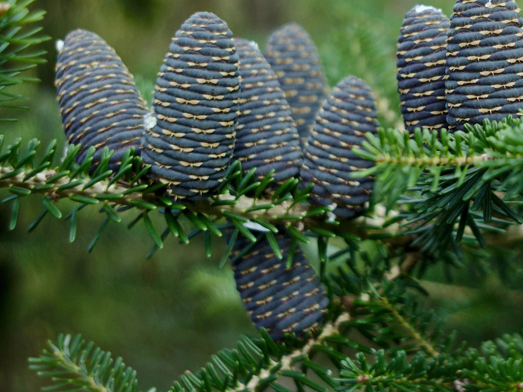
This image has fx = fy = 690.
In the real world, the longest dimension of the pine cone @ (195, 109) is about 0.058 m.
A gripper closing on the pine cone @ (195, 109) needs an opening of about 0.026 m.
